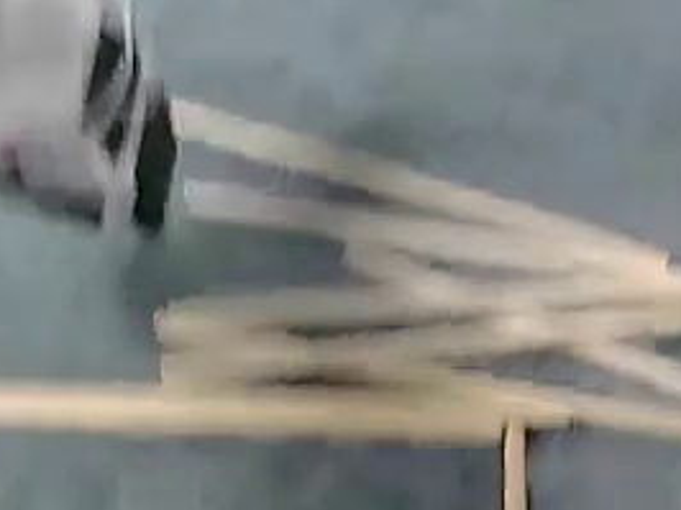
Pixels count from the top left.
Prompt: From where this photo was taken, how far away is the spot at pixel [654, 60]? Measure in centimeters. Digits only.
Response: 42

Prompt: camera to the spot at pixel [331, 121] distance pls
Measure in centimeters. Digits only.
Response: 43

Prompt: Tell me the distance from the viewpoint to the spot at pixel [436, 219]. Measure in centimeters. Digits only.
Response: 38

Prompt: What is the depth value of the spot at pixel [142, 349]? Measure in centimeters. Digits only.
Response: 36

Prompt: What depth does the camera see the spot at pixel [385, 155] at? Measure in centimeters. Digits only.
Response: 41

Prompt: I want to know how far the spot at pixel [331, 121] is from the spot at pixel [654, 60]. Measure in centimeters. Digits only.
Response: 12

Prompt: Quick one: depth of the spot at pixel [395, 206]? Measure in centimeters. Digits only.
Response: 39

